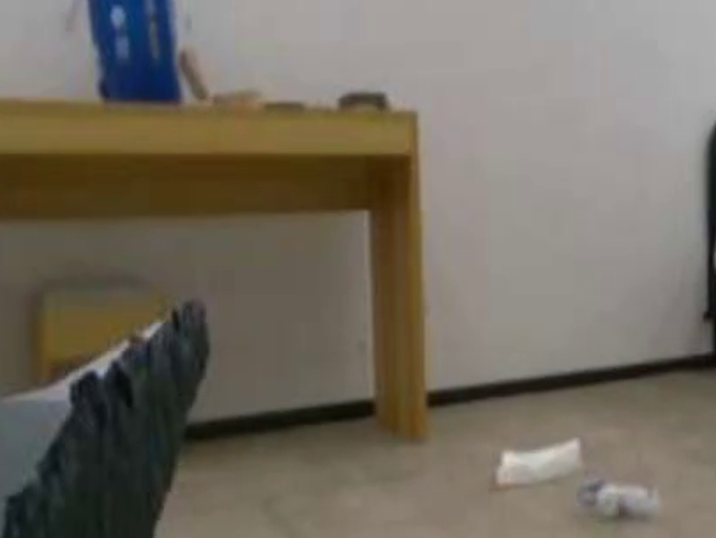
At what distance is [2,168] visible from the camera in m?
2.489

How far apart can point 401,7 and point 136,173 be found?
105.5cm

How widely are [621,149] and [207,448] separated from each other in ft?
6.134

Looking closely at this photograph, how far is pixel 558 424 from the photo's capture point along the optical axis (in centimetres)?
278.4

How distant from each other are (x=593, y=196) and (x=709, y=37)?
2.646 feet

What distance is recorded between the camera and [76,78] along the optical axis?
2823 mm

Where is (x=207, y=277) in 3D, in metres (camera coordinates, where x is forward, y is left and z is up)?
(2.943, 0.480, -0.026)

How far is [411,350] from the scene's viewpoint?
2718 mm

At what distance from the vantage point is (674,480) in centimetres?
210.4

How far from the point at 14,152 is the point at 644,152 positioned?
7.732 ft

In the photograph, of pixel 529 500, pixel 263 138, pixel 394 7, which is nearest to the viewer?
pixel 529 500

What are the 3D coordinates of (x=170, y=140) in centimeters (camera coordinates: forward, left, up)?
(246.5, 49.6, 25.9)

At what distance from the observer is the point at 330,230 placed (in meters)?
3.095

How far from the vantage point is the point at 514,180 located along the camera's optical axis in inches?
129.76

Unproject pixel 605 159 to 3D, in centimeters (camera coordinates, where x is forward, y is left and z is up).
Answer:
(343.4, -101.9, 33.7)

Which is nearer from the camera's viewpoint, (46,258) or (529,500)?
(529,500)

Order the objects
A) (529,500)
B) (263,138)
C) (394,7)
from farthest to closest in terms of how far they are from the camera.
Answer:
(394,7), (263,138), (529,500)

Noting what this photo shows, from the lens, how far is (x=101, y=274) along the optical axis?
2.847 m

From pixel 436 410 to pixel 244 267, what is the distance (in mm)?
792

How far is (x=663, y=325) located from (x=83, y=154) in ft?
7.617

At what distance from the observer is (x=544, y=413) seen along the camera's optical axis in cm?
296.9

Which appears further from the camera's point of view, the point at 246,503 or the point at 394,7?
the point at 394,7

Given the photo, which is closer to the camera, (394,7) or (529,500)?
(529,500)
